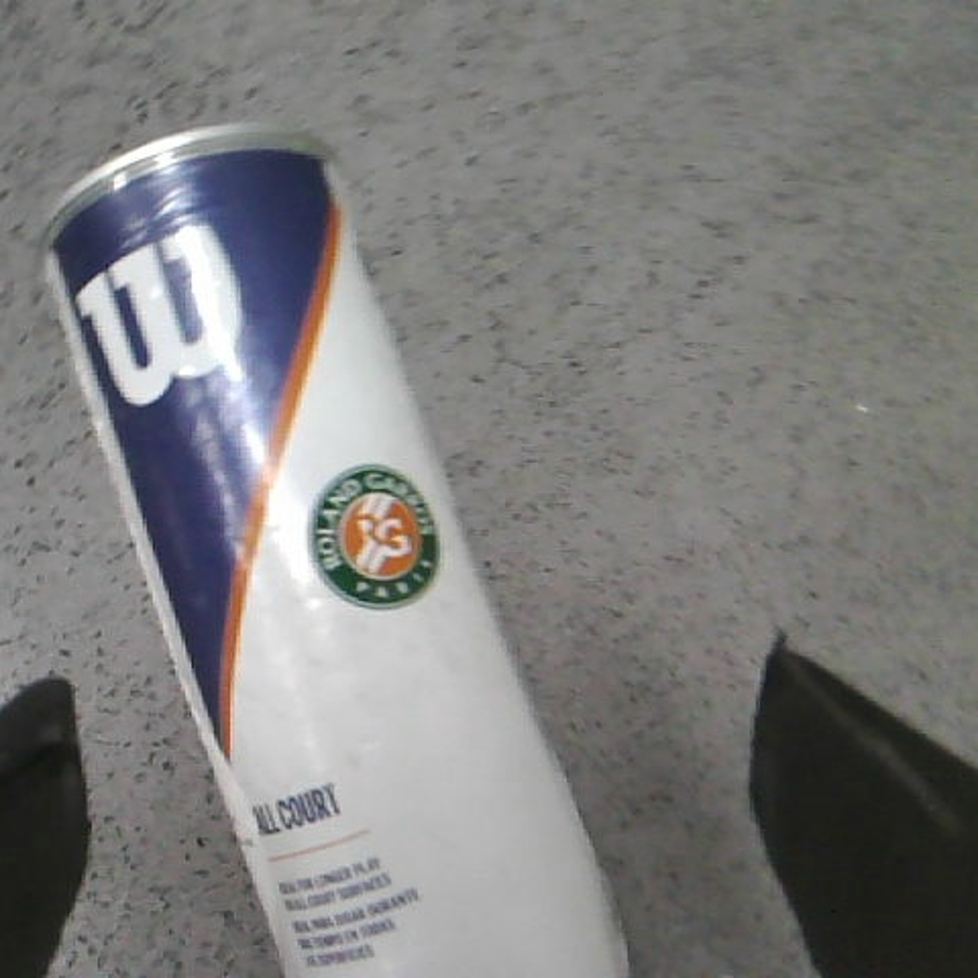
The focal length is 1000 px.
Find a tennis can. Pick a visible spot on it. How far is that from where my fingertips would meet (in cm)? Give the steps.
Where the fingertips would meet: pixel (426, 740), depth ≈ 11.7 cm
Tennis can: pixel (396, 789), depth ≈ 19.1 cm
Forward = object depth - fingertip depth = 19.1 - 11.7 = 7.4 cm
Right of the fingertips ≈ -0.4 cm
Down from the fingertips ≈ 3.0 cm
Straight-line distance = √(forward² + right² + down²) = √(7.4² + (-0.4)² + 3.0²) = 8.0 cm
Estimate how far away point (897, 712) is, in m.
0.30
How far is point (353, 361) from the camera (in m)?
0.20
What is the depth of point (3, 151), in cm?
27.6
